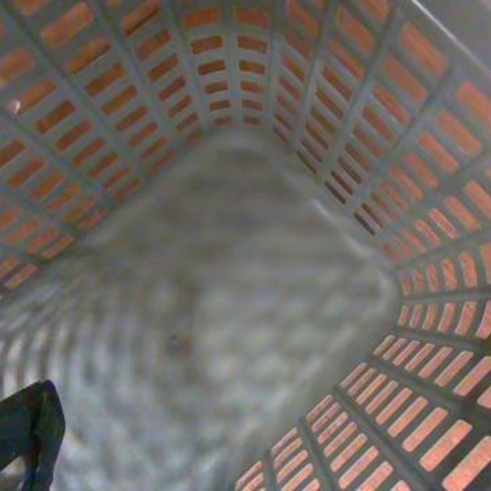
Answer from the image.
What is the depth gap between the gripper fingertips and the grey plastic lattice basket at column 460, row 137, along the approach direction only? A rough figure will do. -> About 5 in.
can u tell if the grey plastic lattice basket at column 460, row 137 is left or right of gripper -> Right.
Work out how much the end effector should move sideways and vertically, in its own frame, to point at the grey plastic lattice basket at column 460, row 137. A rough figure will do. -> Right by 3 in, then up by 1 in.
